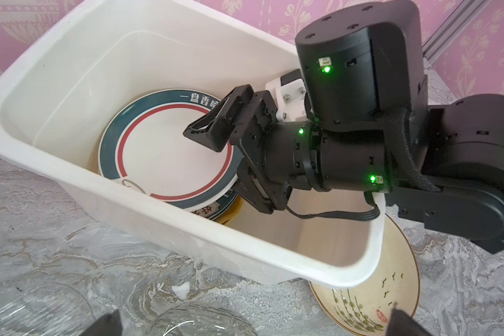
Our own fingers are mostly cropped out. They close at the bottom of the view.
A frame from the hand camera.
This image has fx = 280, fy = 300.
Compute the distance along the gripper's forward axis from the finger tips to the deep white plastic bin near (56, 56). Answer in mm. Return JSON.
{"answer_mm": 205}
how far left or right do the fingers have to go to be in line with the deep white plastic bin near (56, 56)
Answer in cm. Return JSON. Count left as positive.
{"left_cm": 17.5}
